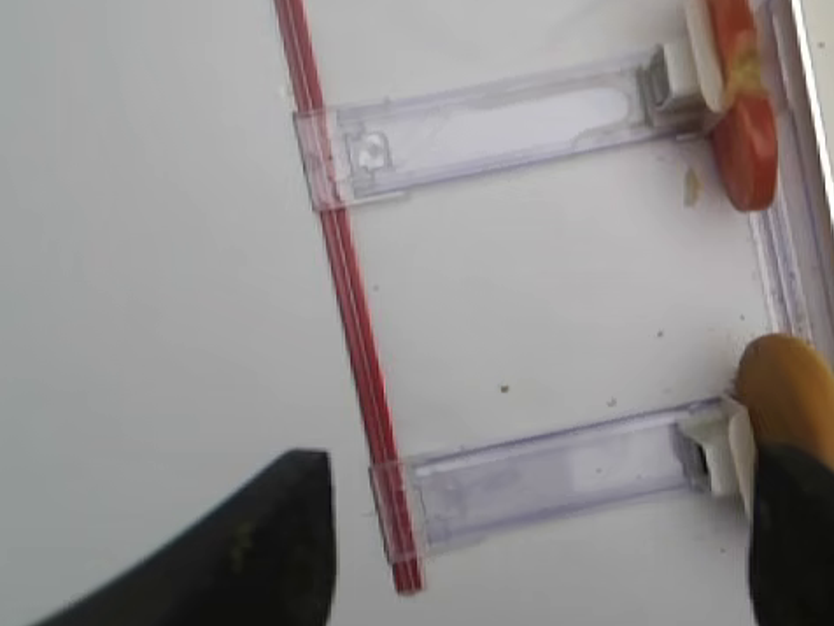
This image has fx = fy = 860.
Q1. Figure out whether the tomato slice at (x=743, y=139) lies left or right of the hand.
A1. right

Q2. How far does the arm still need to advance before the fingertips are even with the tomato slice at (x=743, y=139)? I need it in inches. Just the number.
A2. 7.0

